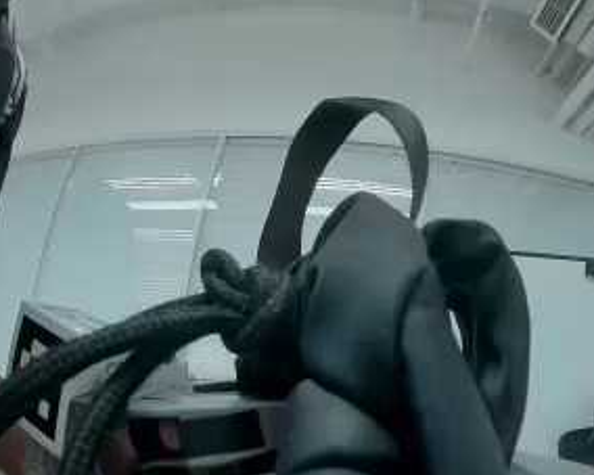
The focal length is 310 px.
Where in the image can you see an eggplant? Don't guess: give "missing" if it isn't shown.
missing
Can the camera see the bag right now? Answer yes or no.
Yes
depth of pixel (164, 216)
6.0 ft
